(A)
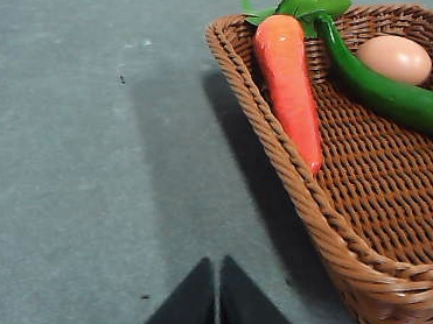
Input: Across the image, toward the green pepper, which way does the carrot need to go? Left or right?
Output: right
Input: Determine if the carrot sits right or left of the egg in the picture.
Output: left
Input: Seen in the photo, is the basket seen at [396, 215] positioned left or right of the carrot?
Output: right
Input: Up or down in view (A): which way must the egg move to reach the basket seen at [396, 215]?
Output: down
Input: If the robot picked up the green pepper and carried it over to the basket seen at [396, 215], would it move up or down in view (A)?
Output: down
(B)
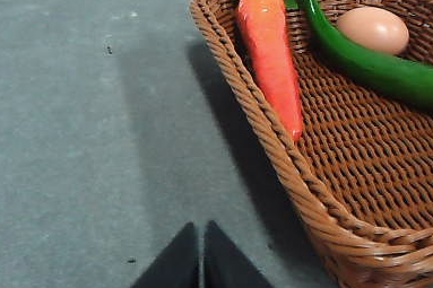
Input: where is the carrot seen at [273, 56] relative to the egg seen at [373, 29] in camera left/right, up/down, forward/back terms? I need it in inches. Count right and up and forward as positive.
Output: -3.4, -1.1, -1.9
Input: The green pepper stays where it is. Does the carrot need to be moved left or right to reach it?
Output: right
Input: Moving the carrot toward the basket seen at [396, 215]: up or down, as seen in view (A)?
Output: down
